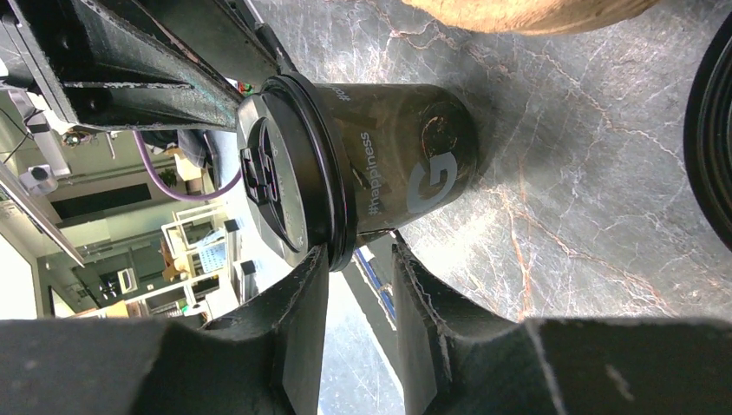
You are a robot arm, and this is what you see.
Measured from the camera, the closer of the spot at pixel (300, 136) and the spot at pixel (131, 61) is the spot at pixel (300, 136).
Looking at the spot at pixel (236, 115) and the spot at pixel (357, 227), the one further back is the spot at pixel (236, 115).
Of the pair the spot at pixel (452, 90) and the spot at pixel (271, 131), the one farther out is the spot at pixel (452, 90).
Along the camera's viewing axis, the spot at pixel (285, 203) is 154 millimetres out.
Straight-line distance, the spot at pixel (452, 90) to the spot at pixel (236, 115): 110 millimetres.
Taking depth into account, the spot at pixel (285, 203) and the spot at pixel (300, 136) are 32 millimetres apart.
